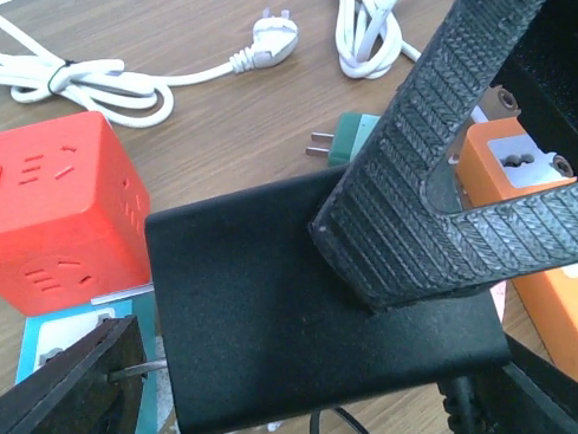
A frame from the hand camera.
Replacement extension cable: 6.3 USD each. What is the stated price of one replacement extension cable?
6.3 USD
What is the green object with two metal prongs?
A plug or adapter
Is the gap between the fingertips and the small green plug near (348, 135) smaller than 9 cm? Write 1 for yes and 0 for no.
0
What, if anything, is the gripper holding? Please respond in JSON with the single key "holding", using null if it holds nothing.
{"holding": "black rectangular object"}
From the jaws, how far left or right is the adapter near (271, 318)? [cm]
left: 0.4 cm
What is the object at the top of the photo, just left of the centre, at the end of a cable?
A white power plug
